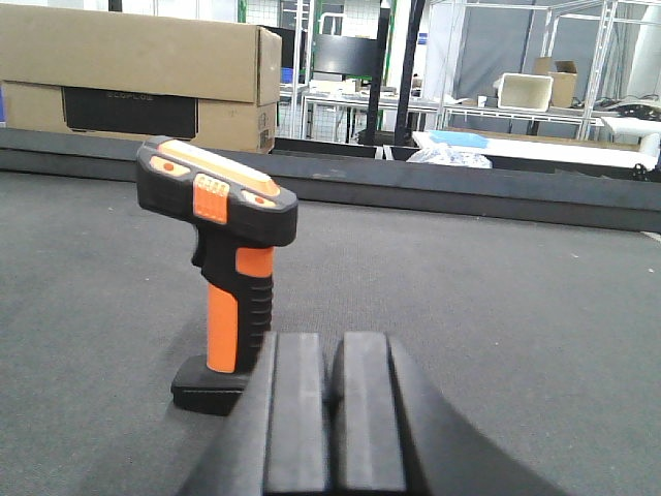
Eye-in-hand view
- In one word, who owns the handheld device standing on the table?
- Unknown
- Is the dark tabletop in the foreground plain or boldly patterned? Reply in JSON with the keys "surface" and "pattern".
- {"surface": "tabletop", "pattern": "plain"}
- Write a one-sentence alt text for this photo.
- A handheld device stands upright on a dark work surface in front of a gripper, with cardboard boxes and shelving in the background.
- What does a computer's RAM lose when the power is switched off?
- The data stored in it
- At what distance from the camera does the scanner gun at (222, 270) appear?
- 34.3 centimeters.
